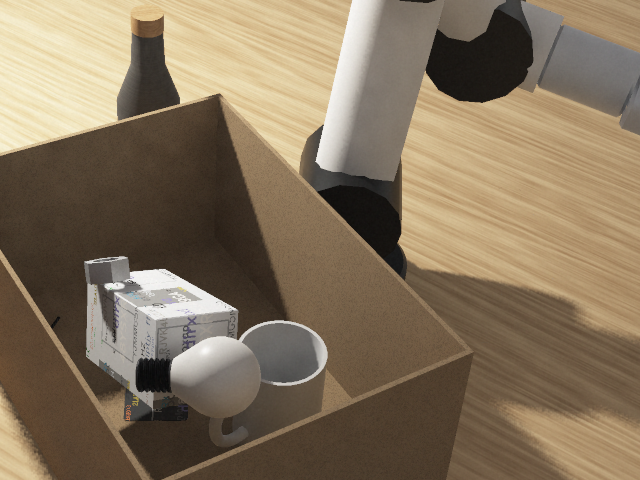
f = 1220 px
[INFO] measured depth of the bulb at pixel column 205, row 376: 857 mm.
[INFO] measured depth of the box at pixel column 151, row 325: 900 mm.
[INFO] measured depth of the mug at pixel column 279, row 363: 1030 mm.
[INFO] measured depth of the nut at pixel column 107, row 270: 955 mm.
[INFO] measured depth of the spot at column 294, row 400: 960 mm.
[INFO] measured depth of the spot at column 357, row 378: 1043 mm.
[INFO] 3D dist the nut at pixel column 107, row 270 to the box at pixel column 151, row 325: 79 mm.
